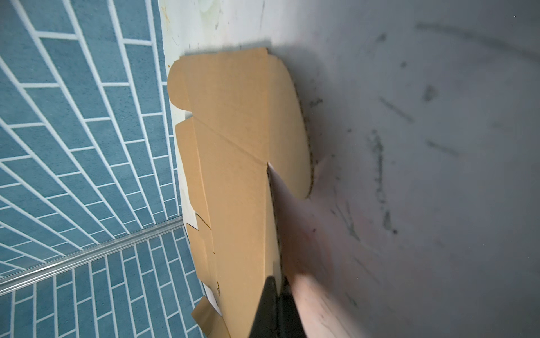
more distant: the spot at pixel [117, 233] or the spot at pixel [268, 144] ... the spot at pixel [117, 233]
depth reading for the spot at pixel [50, 173] ... 367 millimeters
front-most of the spot at pixel [92, 29], the spot at pixel [330, 292] ... the spot at pixel [330, 292]
farther object (the spot at pixel [433, 315] | the spot at pixel [78, 44]) ... the spot at pixel [78, 44]
line length the spot at pixel [330, 292] to the spot at pixel [117, 233] ... 796 millimeters
